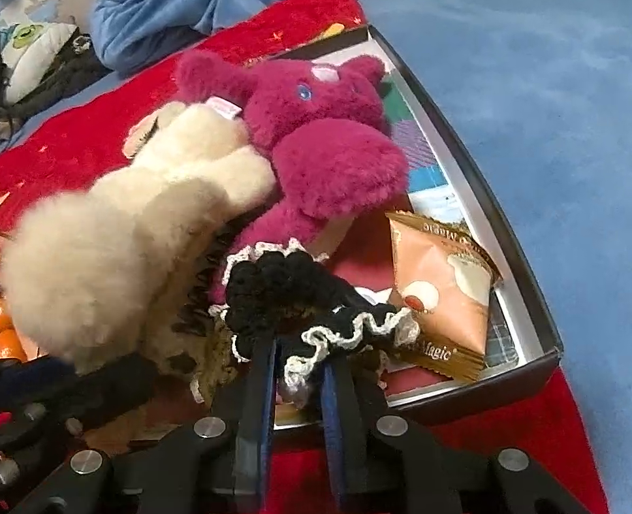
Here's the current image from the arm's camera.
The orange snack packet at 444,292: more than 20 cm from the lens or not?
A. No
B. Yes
A.
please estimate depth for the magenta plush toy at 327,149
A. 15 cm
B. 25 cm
A.
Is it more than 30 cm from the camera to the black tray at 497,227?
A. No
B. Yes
A.
